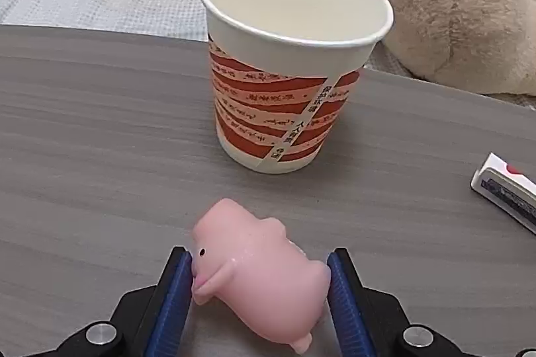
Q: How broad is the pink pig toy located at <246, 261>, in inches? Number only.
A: 1.6
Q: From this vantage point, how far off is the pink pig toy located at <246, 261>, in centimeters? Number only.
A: 10.7
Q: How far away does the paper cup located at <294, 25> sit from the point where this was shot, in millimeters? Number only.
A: 170
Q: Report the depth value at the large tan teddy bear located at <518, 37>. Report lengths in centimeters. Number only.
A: 31.2
